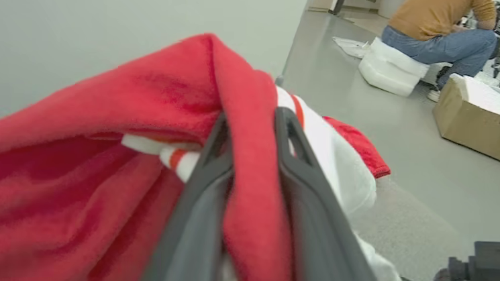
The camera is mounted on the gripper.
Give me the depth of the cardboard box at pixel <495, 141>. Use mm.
1663 millimeters
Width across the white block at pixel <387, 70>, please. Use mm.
268 millimeters
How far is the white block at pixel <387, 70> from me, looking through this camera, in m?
2.143 meters
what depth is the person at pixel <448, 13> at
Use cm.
193.6 centimeters
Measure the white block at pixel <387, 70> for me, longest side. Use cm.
39.3 centimeters
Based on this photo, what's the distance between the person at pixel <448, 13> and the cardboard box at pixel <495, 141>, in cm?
78.3 centimeters
